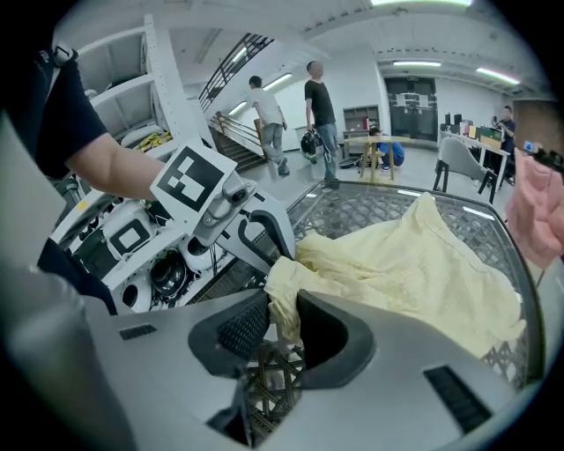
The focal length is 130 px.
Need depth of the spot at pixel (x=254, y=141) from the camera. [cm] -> The depth is 367.4 centimetres.
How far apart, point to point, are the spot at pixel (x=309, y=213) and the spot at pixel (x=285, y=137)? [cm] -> Roughly 472.3 centimetres.
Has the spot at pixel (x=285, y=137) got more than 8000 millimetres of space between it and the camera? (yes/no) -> No
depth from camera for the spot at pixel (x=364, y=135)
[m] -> The spot at pixel (x=364, y=135) sits about 2.556 metres away.
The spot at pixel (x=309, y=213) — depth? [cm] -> Somewhere near 35.2 centimetres.
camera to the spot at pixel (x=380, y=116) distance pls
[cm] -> Around 213.2 centimetres.
